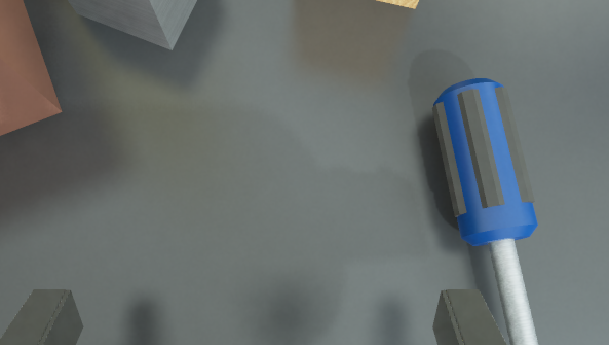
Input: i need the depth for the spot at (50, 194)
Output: 17.7 centimeters, roughly.
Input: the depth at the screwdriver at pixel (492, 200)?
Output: It's about 15.6 centimeters away.
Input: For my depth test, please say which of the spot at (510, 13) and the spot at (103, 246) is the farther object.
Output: Farther: the spot at (510, 13)
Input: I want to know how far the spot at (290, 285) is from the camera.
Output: The camera is 17.2 centimeters from the spot at (290, 285).
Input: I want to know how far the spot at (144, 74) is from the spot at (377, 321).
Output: approx 12.3 centimeters
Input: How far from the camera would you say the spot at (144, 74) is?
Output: Somewhere near 19.0 centimeters.
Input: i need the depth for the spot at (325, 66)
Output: 19.3 centimeters, roughly.
